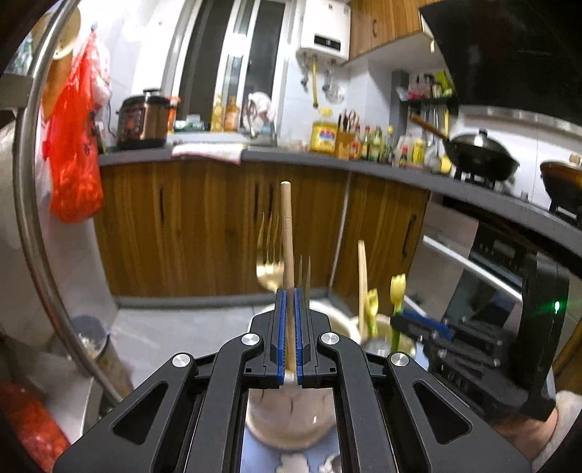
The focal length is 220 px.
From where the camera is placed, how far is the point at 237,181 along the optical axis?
0.88 metres

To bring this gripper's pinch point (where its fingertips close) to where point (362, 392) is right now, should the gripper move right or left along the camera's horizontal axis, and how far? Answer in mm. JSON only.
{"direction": "right", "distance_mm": 20}

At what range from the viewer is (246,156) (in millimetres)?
826

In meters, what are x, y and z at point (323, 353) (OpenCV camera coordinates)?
(0.012, 0.041, 0.074)

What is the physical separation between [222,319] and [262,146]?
3.290ft

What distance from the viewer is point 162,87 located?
97.7 centimetres

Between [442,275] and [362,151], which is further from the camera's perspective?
[362,151]

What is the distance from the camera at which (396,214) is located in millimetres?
743

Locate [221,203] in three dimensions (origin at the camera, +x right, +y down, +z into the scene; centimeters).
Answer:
(-29.0, -15.5, 89.4)

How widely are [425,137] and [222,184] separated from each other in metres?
1.17

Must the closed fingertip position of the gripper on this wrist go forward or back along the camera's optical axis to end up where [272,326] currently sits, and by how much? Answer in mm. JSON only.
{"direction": "back", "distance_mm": 43}

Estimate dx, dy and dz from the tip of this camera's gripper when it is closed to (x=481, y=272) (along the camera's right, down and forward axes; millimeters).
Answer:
(457, 42, 260)

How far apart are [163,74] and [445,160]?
1.71m

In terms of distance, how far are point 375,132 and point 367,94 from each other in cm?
28.4

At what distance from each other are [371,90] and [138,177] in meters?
1.43

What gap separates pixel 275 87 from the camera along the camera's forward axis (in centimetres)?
137.9

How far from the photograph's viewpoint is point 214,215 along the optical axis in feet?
2.96

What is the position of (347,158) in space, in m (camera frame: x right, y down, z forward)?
(0.357, -0.520, 1.321)

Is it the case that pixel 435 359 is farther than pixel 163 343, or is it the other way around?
pixel 163 343

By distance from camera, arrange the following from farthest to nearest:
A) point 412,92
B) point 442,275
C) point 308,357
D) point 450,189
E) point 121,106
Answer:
point 412,92, point 121,106, point 442,275, point 450,189, point 308,357

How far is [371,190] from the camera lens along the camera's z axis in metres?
0.87

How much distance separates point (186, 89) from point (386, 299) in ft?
5.69

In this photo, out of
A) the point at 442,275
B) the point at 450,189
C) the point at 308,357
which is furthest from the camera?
the point at 442,275

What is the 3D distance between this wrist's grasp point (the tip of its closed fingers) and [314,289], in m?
1.13

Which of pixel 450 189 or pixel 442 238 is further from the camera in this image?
pixel 442 238

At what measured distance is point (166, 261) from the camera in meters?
0.90

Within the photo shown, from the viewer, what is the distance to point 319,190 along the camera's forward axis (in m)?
1.01
